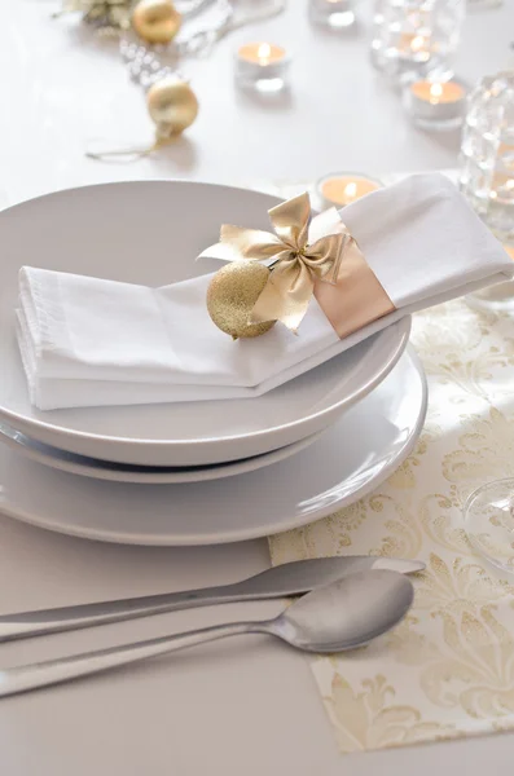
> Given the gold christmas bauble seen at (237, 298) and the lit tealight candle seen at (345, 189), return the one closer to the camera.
The gold christmas bauble, by the look of it.
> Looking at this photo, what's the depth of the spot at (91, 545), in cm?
It's 70.5 centimeters away.
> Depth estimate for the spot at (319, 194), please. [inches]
Roughly 37.8 inches from the viewpoint.
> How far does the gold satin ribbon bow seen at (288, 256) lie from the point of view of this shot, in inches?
30.4 inches, roughly.
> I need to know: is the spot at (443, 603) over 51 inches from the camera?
no
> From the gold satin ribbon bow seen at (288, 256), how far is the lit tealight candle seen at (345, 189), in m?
I get 0.201 meters.
